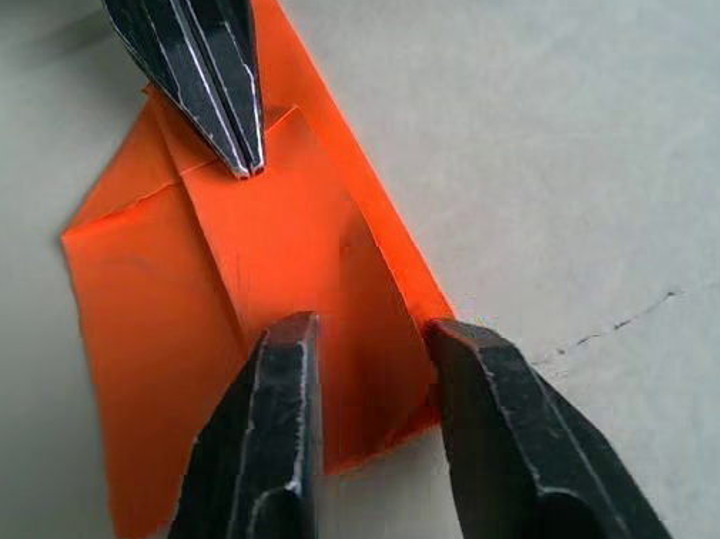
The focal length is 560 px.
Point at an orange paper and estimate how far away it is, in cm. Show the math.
Pixel: (188, 258)
Edge pixels: (81, 327), (368, 166)
Span in the image = √((368 − 81)² + (327 − 166)²) = 329 px
Actual span ≈ 7.4 cm
Depth = focal length × actual span ÷ span in the image = 560 × 7.4 ÷ 329 = 12.6 cm
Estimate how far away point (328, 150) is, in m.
0.130
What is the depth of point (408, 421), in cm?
10.1
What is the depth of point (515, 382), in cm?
7.3
